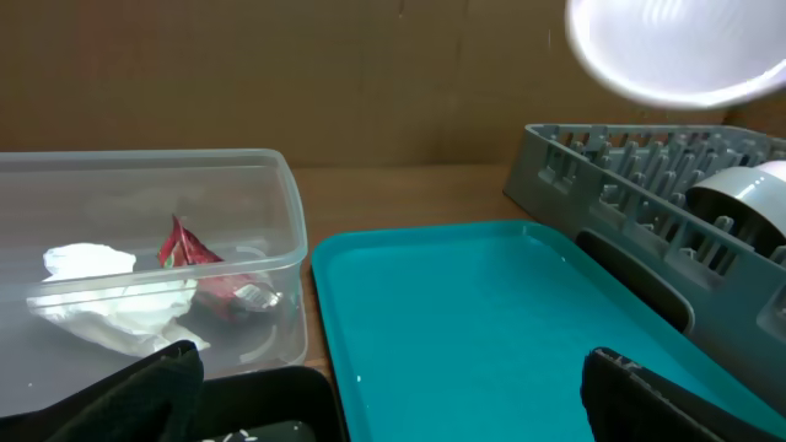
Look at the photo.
Under 20 cm from my fingertips to the raised plate at pixel (669, 49)?
no
Under 60 cm from my fingertips to the teal tray at pixel (491, 321)?
yes
Under 26 cm from my fingertips to the rack at pixel (614, 184)?
no
